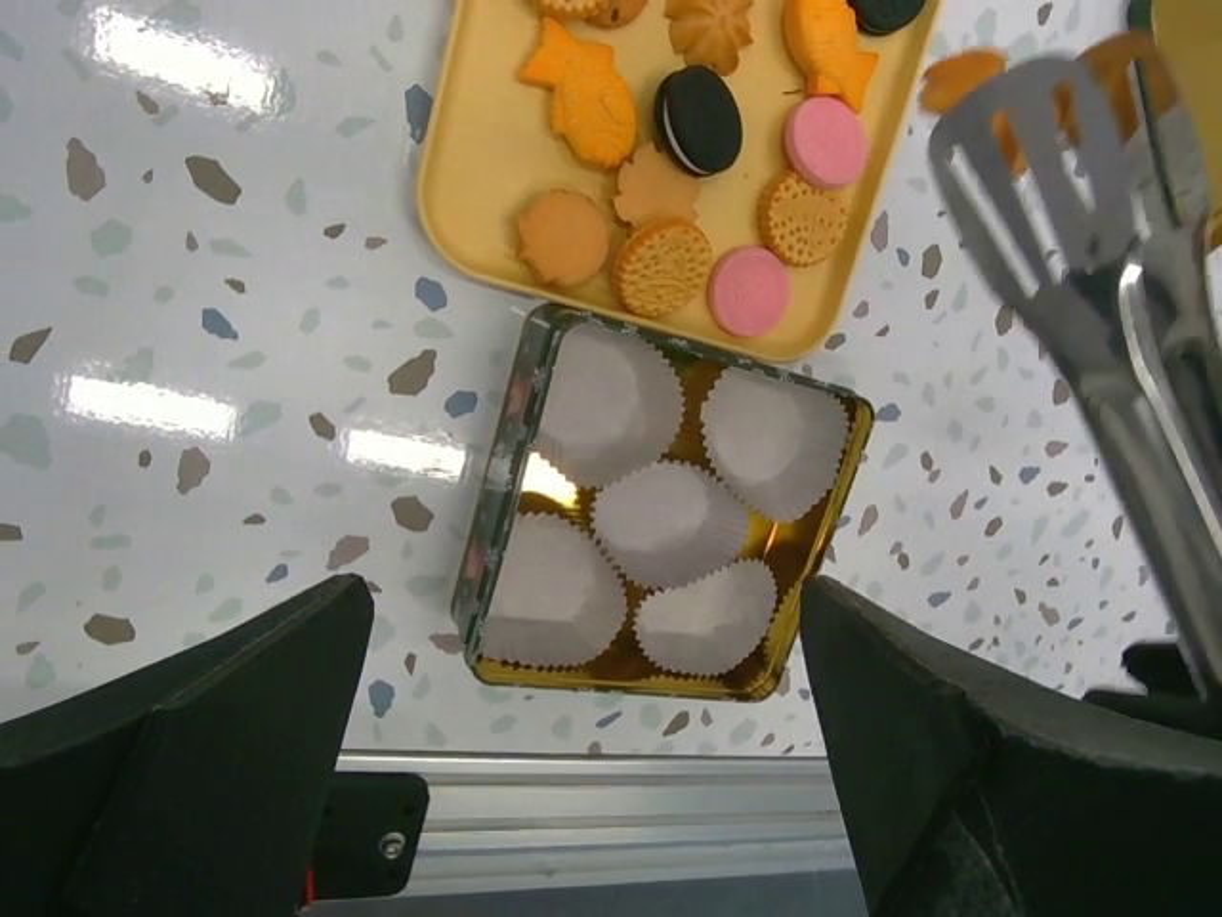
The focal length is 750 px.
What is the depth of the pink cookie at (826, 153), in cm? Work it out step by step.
Physical size ≈ 4.2 cm
Edges: (826, 98), (826, 186)
Apparent size = 186 - 98 = 88 px
Depth = focal length * physical size / apparent size = 750 * 4.2 / 88 = 35.8 cm
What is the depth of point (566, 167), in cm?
32.8
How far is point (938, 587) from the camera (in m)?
0.496
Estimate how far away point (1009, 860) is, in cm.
7.0
